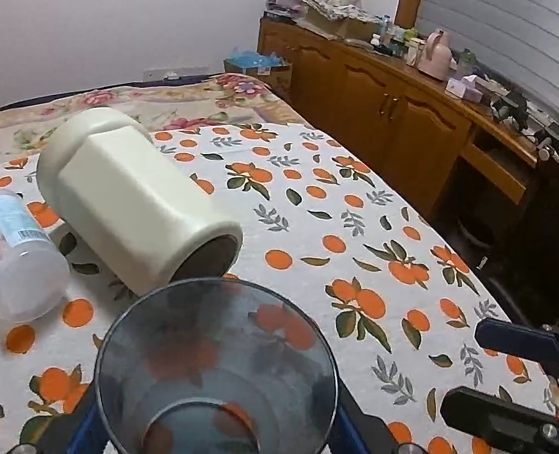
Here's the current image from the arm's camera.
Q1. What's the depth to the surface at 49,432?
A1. 0.06 m

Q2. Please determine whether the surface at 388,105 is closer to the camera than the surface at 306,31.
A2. yes

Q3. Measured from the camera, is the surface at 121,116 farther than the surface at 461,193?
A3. no

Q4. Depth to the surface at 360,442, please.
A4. 0.07 m

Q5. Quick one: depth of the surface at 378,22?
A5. 1.65 m

